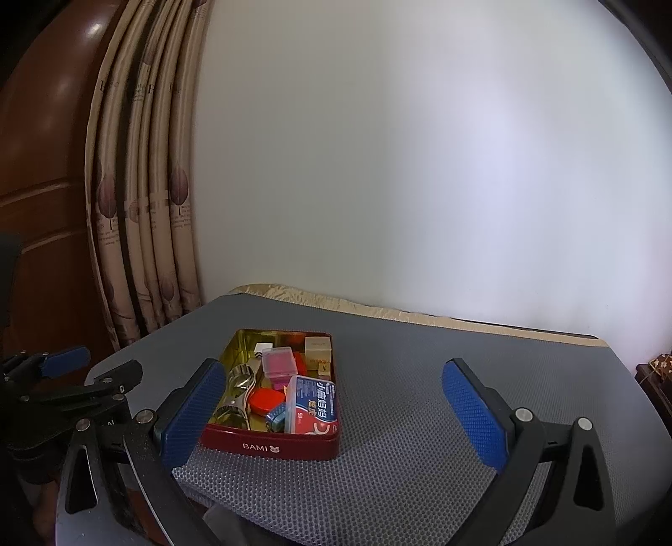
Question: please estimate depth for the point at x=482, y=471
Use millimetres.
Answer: 223 mm.

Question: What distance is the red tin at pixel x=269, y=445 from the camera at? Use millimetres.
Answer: I'd say 241 mm.

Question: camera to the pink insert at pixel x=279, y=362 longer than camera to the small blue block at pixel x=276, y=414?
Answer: Yes

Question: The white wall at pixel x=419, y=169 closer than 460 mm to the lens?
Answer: No

